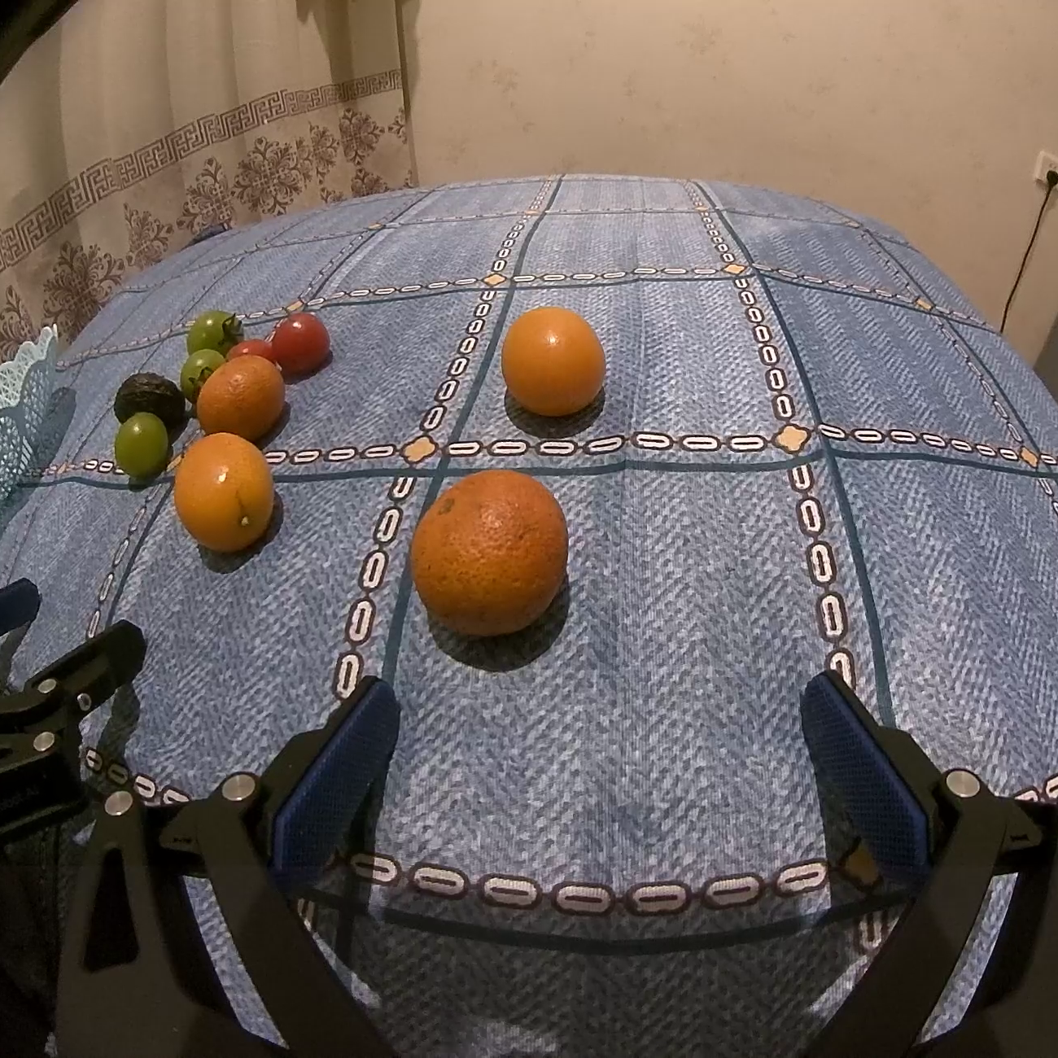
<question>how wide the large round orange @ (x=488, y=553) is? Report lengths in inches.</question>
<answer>about 1.4 inches</answer>
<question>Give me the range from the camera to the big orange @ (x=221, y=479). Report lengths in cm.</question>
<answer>about 12.1 centimeters</answer>
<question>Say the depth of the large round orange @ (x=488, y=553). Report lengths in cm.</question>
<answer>about 10.1 centimeters</answer>
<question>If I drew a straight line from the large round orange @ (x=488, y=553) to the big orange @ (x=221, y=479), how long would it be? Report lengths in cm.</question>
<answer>about 9.7 centimeters</answer>
